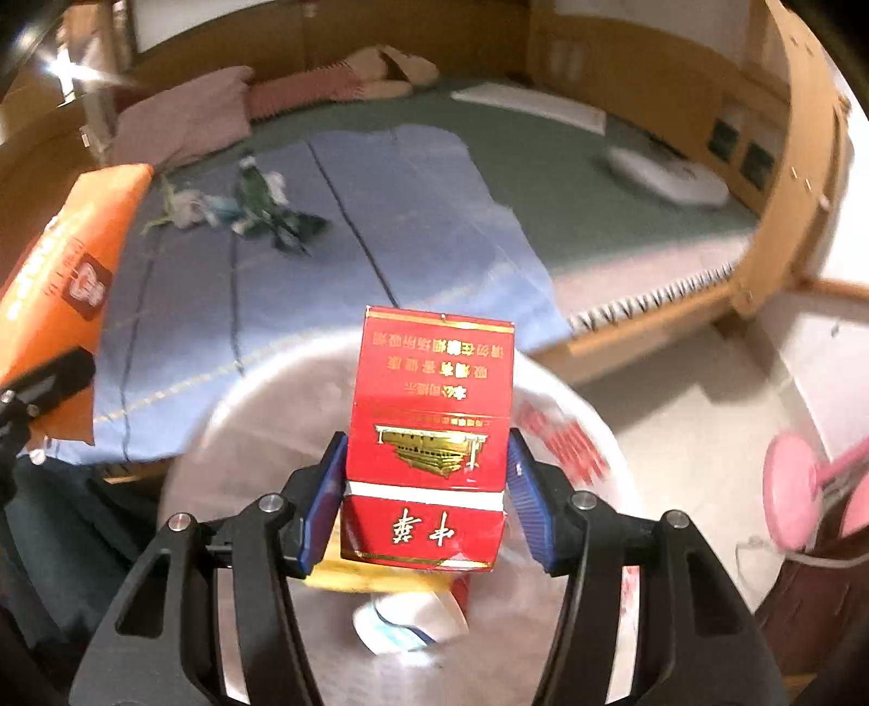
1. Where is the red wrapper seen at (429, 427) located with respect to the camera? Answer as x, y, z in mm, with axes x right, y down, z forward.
[0, 24, 106]
